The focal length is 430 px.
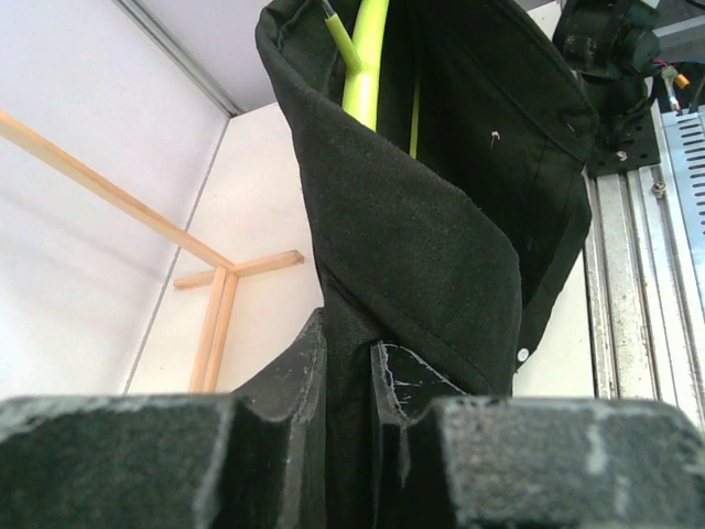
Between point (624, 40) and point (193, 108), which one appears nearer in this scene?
point (624, 40)

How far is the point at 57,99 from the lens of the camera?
0.707 metres

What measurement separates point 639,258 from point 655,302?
49mm

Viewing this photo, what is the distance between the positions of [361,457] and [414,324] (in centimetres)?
3.6

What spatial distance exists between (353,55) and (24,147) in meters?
0.496

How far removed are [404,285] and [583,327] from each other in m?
0.382

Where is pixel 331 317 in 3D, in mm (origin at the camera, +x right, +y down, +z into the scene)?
(-7, 14, 114)

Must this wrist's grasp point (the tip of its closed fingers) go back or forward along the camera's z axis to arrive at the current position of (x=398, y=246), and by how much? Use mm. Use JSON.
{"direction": "back", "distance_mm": 39}

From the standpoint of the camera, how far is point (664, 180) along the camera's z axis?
1.473 feet

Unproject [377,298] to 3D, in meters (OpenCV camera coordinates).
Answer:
(0.006, 0.008, 0.111)

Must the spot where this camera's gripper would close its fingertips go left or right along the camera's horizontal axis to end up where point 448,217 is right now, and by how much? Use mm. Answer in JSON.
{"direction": "right", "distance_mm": 27}

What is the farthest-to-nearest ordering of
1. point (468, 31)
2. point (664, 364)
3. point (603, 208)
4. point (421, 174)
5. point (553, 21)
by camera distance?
point (553, 21)
point (603, 208)
point (664, 364)
point (468, 31)
point (421, 174)

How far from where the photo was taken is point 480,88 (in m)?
0.208

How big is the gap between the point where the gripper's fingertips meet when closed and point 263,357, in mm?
494

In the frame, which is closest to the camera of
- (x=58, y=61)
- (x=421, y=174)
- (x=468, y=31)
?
(x=421, y=174)

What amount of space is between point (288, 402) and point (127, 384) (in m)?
0.796

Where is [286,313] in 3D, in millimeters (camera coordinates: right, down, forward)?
(-101, 71, 629)

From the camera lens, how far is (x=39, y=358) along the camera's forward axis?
650 millimetres

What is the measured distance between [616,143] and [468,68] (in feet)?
1.216

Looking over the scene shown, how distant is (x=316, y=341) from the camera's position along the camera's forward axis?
0.110 metres

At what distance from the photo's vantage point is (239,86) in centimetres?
97.8

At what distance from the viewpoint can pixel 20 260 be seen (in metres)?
0.640

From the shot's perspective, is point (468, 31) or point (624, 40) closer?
point (468, 31)

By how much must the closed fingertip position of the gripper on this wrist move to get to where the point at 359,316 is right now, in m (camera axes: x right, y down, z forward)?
(0.003, -0.005, -0.036)

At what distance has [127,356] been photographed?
77.2cm

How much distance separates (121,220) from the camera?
78.6 centimetres

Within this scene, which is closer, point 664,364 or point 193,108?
point 664,364
